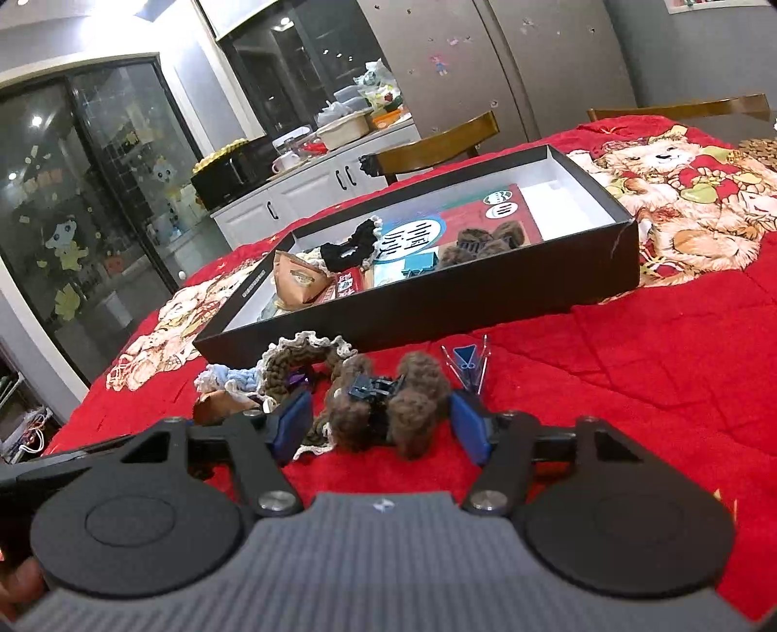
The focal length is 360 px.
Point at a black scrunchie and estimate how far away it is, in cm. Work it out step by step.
Pixel: (341, 257)
Edges: (325, 264), (375, 236)
Size in pixels = √((375 - 325)² + (264 - 236)²) = 57 px
Actual size ≈ 5.2 cm
Depth = focal length × actual size / size in pixels = 360 × 5.2 / 57 = 32.8 cm
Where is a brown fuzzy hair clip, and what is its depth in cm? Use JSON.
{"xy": [368, 411], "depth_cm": 13.7}
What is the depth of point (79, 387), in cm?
108.5
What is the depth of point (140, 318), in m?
1.592
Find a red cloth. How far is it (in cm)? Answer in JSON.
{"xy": [673, 365], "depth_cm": 12.1}
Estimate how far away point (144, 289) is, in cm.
165.2
